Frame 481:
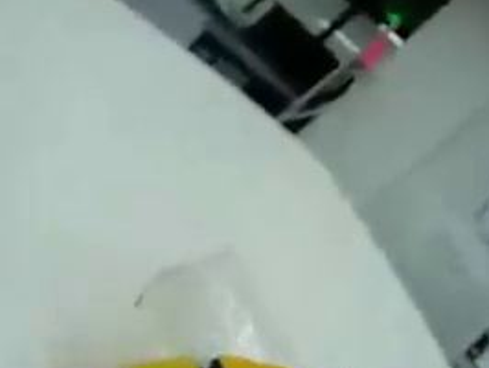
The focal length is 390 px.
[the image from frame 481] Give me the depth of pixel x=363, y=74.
I'd say 1.99 meters.
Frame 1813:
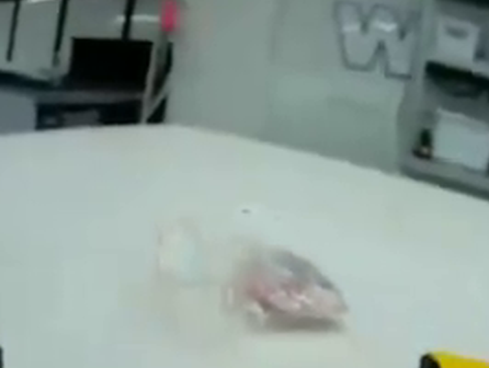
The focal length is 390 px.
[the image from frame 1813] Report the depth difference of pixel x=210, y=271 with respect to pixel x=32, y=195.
Something like -0.06 meters.
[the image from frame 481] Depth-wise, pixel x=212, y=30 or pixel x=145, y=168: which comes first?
Pixel x=145, y=168, by the look of it.
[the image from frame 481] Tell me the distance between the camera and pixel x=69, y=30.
Estimated at 0.23 meters.
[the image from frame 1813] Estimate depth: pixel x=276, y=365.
It's about 0.16 meters away.
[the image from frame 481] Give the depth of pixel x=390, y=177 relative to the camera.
Maybe 1.87 meters.
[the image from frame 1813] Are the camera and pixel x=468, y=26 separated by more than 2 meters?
no
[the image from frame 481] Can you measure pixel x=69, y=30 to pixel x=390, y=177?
It's about 1.85 meters.
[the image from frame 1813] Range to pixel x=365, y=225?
Somewhere near 0.40 meters.
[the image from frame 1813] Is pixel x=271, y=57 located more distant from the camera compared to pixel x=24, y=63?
no
